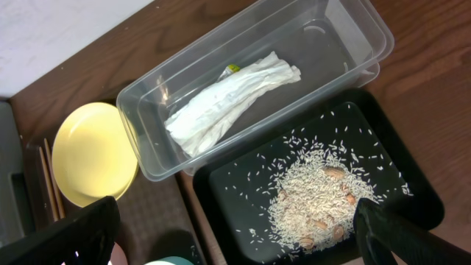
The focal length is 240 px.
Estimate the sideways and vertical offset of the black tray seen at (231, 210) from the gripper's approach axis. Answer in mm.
4 mm to the left, then 191 mm down

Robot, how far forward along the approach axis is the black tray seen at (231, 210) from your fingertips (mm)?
210 mm

